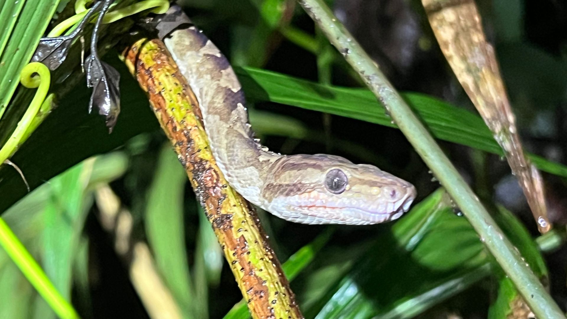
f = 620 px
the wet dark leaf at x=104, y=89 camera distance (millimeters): 177
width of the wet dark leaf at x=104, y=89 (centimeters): 0.8
